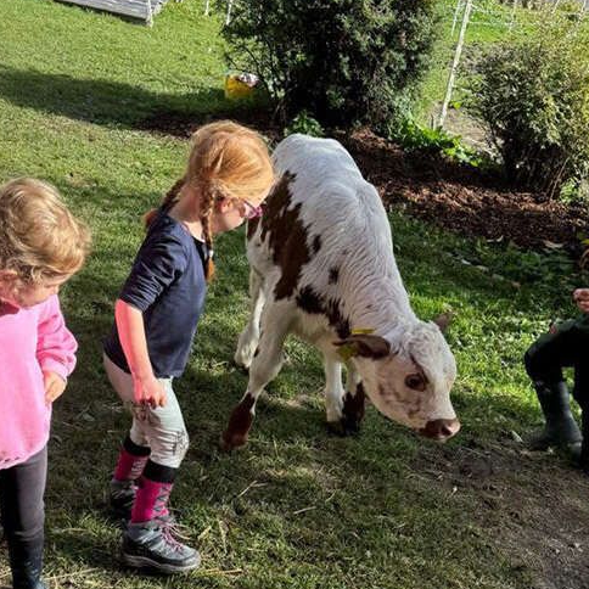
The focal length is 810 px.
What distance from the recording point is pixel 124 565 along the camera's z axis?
340 centimetres

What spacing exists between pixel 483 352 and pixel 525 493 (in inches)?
67.6

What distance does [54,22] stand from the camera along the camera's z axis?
15.0 metres

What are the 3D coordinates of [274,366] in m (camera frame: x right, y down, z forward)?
(-0.11, 0.39, 4.35)

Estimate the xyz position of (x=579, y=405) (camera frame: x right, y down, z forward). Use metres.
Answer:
(1.83, 0.71, 5.15)

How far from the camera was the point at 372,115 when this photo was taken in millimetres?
10827

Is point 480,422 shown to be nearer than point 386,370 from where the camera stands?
No

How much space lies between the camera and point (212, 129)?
308 cm

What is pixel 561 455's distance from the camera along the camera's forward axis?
4936mm

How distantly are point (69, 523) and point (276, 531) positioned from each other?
968mm

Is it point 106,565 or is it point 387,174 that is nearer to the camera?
point 106,565

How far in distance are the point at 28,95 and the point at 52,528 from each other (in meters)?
7.87

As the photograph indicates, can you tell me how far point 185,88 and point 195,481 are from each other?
9.29 meters

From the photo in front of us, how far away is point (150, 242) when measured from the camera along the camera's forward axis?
301 centimetres

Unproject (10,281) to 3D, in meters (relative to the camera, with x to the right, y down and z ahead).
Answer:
(-0.81, -0.04, 2.31)

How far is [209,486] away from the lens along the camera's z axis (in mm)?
4034

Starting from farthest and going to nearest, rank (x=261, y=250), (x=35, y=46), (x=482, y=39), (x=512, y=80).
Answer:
(x=482, y=39)
(x=35, y=46)
(x=512, y=80)
(x=261, y=250)

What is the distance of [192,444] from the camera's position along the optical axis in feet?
14.3

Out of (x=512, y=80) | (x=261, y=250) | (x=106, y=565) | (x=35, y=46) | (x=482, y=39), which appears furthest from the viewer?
(x=482, y=39)

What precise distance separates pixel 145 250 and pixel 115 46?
12.0 meters

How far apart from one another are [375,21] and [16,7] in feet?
27.3

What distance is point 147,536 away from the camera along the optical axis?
336 cm
